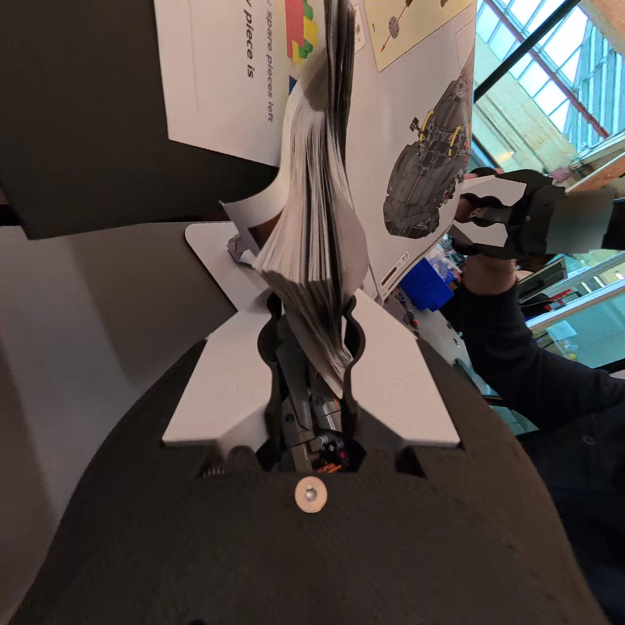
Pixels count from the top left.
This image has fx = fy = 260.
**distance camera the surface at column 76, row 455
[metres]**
0.158 m

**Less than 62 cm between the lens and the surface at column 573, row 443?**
yes

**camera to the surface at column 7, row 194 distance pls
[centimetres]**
7.5 cm

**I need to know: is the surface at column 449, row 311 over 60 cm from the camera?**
yes

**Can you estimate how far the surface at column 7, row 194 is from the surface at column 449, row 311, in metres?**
1.266 m

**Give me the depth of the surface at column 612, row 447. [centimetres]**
37.5 cm

